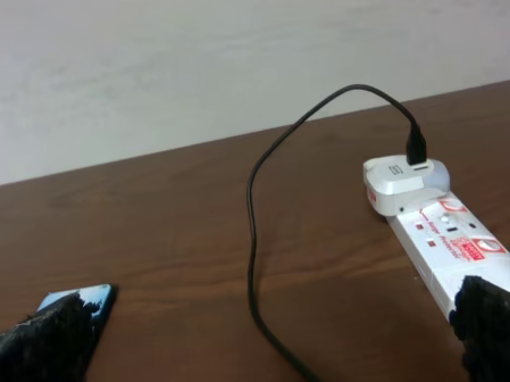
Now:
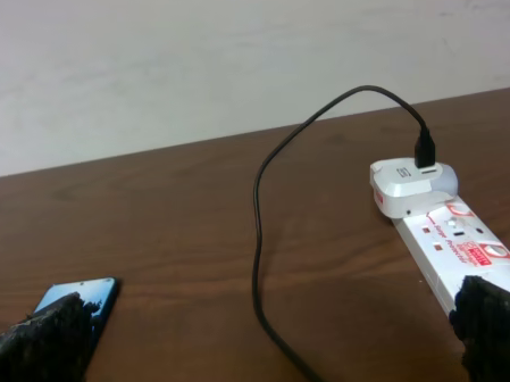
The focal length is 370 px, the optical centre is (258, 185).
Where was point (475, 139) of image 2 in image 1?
[468, 134]
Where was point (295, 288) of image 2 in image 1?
[291, 288]
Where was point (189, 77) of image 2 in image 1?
[181, 81]
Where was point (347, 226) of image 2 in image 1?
[341, 225]
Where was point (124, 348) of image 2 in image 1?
[122, 353]
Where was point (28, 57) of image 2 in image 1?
[21, 66]
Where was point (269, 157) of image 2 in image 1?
[264, 158]
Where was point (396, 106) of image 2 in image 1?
[387, 104]
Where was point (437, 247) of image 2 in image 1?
[431, 243]
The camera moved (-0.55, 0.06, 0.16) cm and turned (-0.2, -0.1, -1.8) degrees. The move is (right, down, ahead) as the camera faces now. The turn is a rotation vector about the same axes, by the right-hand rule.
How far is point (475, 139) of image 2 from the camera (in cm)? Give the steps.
Same point in image 1: (468, 134)
Lens distortion: small
With the camera's turn undone = (468, 134) rotated by (0.2, 0.1, 1.8) degrees = (470, 139)
Parallax in x = 470 - 475 = -5 px, too small to triangulate
Estimated depth ≈ 47.9 cm
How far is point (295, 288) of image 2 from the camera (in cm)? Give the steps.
Same point in image 1: (291, 288)
Lens distortion: small
With the camera's turn undone = (291, 288) rotated by (0.2, 0.1, 1.8) degrees = (288, 288)
Parallax in x = 288 - 295 = -7 px, too small to triangulate
Estimated depth ≈ 31.7 cm
